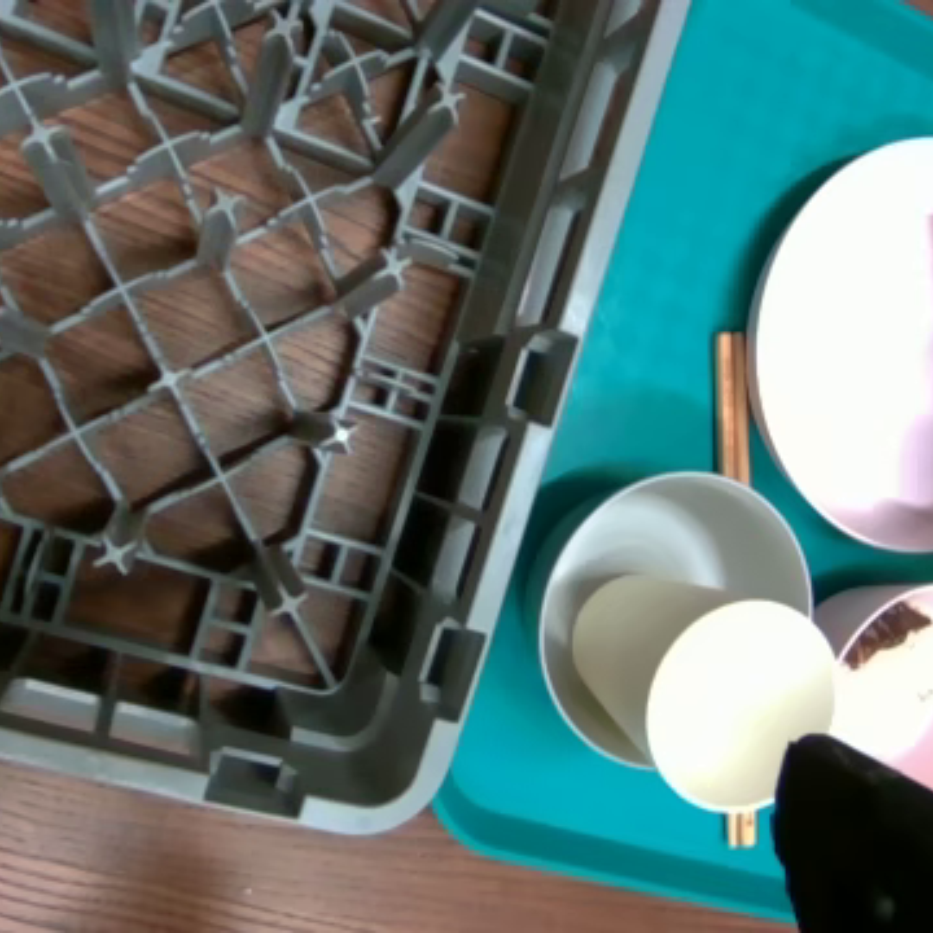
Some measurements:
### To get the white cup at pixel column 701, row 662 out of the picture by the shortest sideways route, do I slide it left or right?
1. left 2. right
2

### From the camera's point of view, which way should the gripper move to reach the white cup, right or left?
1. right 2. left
1

